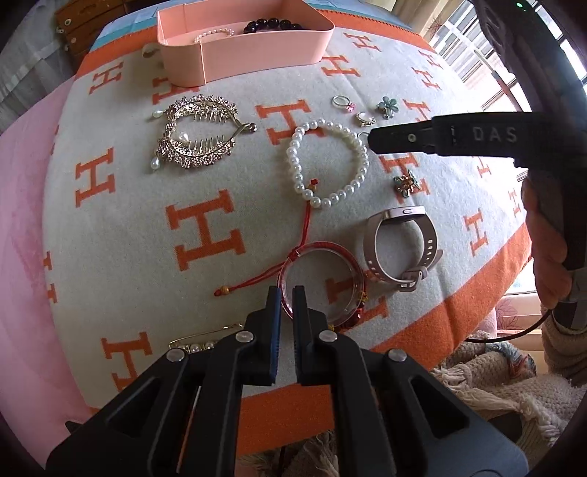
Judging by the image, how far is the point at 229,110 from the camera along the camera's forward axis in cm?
16.2

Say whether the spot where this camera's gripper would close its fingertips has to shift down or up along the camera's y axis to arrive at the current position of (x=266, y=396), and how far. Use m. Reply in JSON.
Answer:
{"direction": "down", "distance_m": 0.081}

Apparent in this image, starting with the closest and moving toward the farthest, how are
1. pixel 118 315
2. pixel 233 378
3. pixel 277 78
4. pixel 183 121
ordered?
pixel 233 378, pixel 118 315, pixel 183 121, pixel 277 78

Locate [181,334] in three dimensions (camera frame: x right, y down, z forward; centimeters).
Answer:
(-7.0, 6.8, 12.6)

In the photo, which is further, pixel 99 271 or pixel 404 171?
pixel 404 171

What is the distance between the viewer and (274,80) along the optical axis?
0.182 metres

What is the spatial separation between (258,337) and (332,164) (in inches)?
5.44

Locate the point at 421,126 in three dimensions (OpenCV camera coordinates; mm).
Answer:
(81, -63, 109)

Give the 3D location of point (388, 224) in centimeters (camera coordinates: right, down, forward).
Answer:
(7.9, -0.4, 16.6)

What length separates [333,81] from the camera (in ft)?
0.641

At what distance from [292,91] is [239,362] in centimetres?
20.9

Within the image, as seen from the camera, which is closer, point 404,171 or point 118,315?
point 118,315

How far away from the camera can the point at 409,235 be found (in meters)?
0.170

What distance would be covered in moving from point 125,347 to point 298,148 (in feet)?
0.660

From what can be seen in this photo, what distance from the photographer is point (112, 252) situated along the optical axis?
4.99 inches

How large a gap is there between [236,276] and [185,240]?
4.2cm

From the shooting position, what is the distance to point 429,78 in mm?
247

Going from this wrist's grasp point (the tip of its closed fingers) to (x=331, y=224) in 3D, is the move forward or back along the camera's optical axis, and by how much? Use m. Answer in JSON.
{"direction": "forward", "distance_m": 0.029}

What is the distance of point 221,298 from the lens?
0.446ft

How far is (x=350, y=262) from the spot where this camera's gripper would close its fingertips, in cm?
5.3

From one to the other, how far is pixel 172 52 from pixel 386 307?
0.881 ft

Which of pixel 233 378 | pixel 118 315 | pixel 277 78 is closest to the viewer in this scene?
pixel 233 378

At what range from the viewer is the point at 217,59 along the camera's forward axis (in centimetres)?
14.8

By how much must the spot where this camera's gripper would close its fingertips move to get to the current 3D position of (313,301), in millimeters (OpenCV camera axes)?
(18, 13, 15)

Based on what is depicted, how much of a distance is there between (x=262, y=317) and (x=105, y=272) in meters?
0.127

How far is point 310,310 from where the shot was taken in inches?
3.67

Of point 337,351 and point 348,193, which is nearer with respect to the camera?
point 337,351
